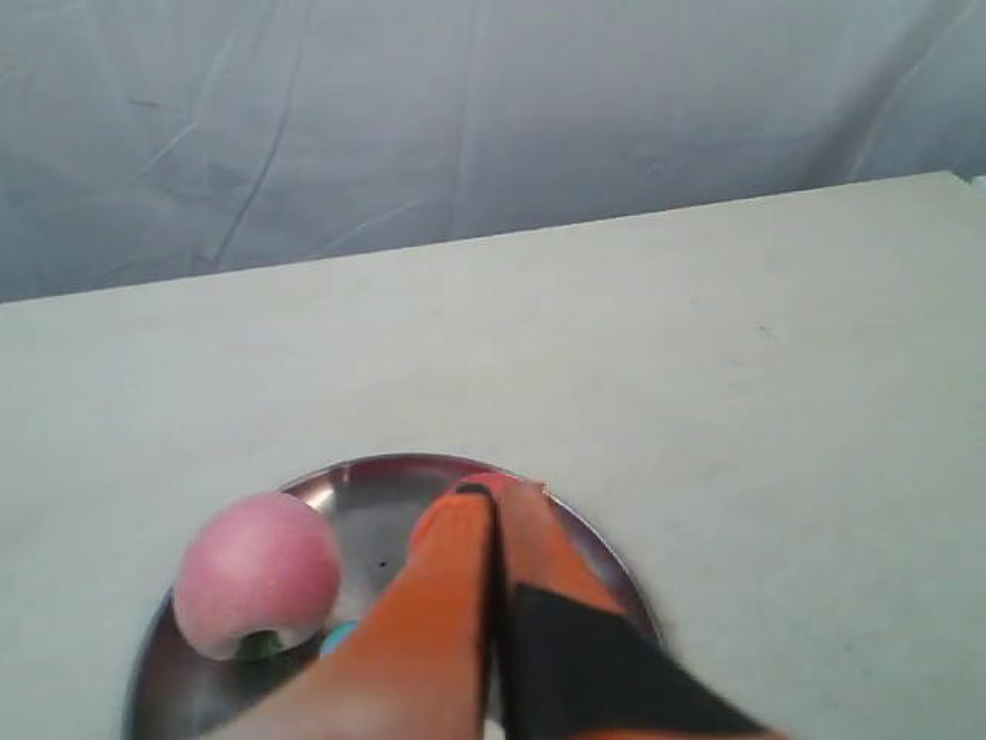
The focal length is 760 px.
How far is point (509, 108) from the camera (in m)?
0.75
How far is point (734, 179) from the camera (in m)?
0.93
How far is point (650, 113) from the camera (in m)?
0.81
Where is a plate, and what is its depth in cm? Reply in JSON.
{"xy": [182, 694], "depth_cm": 36.2}
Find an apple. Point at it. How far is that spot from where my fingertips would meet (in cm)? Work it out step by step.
Where the fingertips would meet: pixel (500, 538), depth: about 12.0 cm
Apple: pixel (258, 578), depth: about 34.5 cm
Forward = object depth - fingertip depth = 34.5 - 12.0 = 22.5 cm
Right of the fingertips: about -10.6 cm
Down from the fingertips: about 7.8 cm
Distance = sqrt(forward^2 + right^2 + down^2) = sqrt(22.5^2 + (-10.6)^2 + 7.8^2) = 26.1 cm
